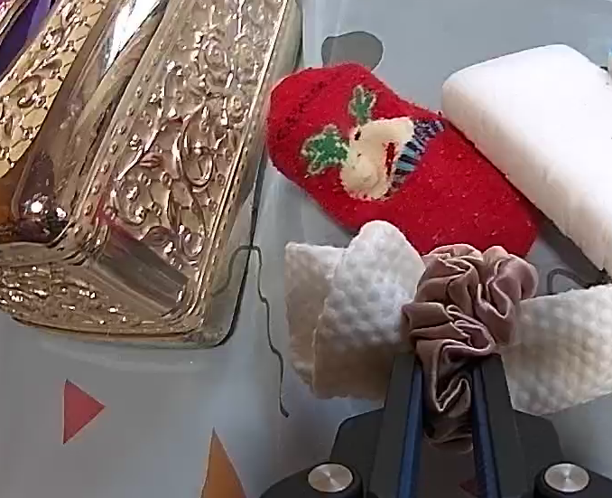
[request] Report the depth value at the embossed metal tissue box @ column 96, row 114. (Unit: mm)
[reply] About 142 millimeters.
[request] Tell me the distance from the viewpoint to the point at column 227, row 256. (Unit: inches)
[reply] Maybe 7.7 inches.
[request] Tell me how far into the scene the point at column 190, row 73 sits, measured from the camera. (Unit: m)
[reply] The point at column 190, row 73 sits about 0.175 meters away.
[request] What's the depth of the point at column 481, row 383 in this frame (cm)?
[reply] I'd estimate 10.2 centimeters.
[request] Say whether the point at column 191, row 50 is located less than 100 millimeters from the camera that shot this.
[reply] no
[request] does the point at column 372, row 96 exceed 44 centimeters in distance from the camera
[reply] no
